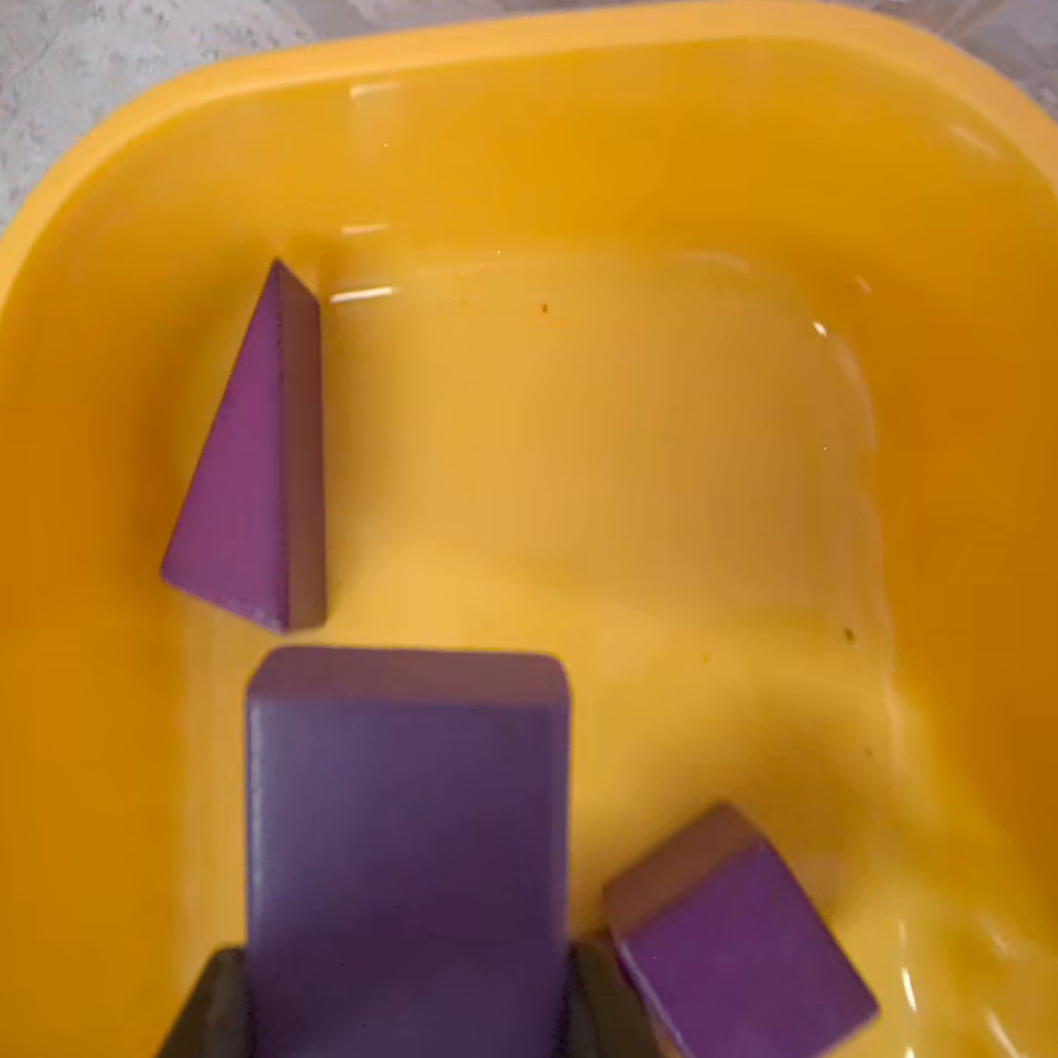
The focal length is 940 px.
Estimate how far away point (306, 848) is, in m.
0.083
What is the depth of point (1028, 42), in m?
0.186
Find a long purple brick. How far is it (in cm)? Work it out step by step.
Location: (406, 939)
Opposite edges: (249, 982), (563, 984)
Apparent size = sqrt((563 - 249)**2 + (984 - 982)**2) = 314 px
Actual size ~ 2.8 cm
Distance from the camera = focal length * actual size / apparent size = 940 * 2.8 / 314 = 8.4 cm
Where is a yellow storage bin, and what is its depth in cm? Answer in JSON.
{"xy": [748, 383], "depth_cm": 18.2}
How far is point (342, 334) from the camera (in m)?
0.196
